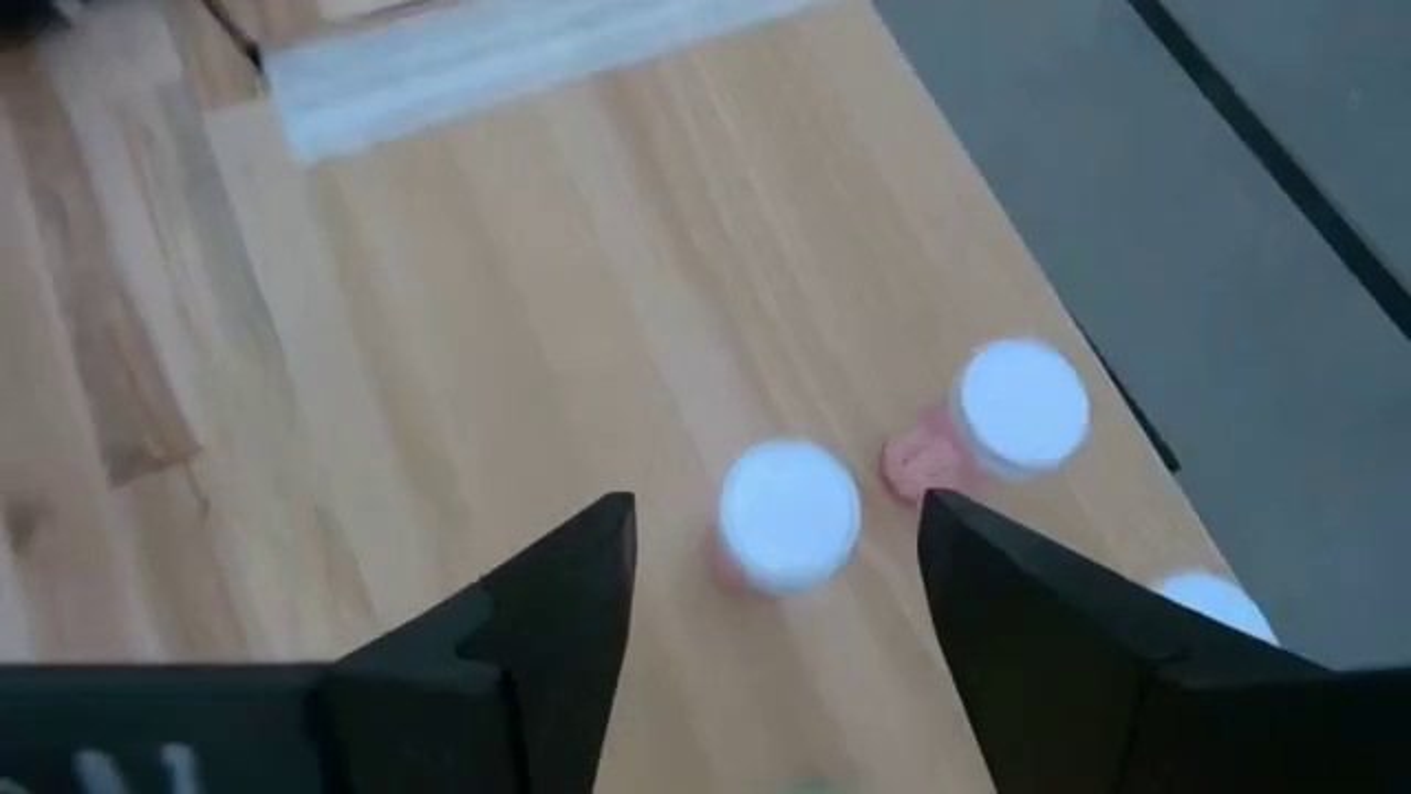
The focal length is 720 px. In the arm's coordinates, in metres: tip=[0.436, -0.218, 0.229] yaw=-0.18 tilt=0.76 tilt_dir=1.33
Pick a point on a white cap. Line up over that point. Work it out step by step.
White cap: pixel (790, 503)
Going straight down, the gripper lands at: (767, 549)
Gap right in the image ≈ 0.004 m
Gap up in the image ≈ 0.009 m
Image right, in the arm's axes = (cos(yaw), sin(yaw)) = (cos(-0.18), sin(-0.18)) = (0.984, -0.179)
Image up, in the arm's axes = (-sin(yaw), cos(yaw)) = (0.179, 0.984)
Move = gap right × image right + gap up × image up = 0.004 × (0.984, -0.179) + 0.009 × (0.179, 0.984) = (0.006, 0.008) m
New position = tip + move = (0.436, -0.218) + (0.006, 0.008) = (0.442, -0.210) m
Distance to move = √(0.006² + 0.008²) = 0.010 m
Lined up already (within 0.02 m)? 0.010 < 0.02, so yes
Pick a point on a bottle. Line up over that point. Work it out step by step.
Bottle: pixel (1006, 428)
Going straight down, the gripper lands at: (767, 549)
Gap right in the image ≈ 0.047 m
Gap up in the image ≈ 0.025 m
Image right, in the arm's axes = (cos(yaw), sin(yaw)) = (cos(-0.18), sin(-0.18)) = (0.984, -0.179)
Image up, in the arm's axes = (-sin(yaw), cos(yaw)) = (0.179, 0.984)
Move = gap right × image right + gap up × image up = 0.047 × (0.984, -0.179) + 0.025 × (0.179, 0.984) = (0.051, 0.016) m
New position = tip + move = (0.436, -0.218) + (0.051, 0.016) = (0.487, -0.202) m
Distance to move = √(0.051² + 0.016²) = 0.053 m
Lined up already (within 0.02 m)? 0.053 ≥ 0.02, so no
